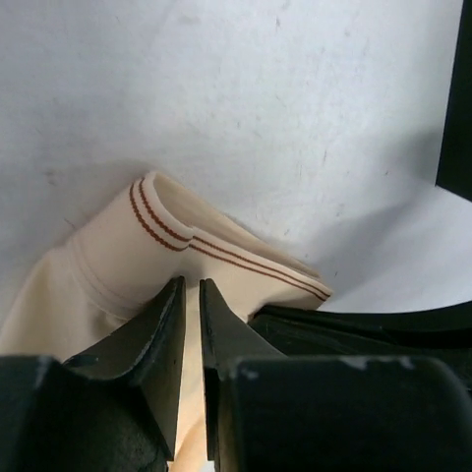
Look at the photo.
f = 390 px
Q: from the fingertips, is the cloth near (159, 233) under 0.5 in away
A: No
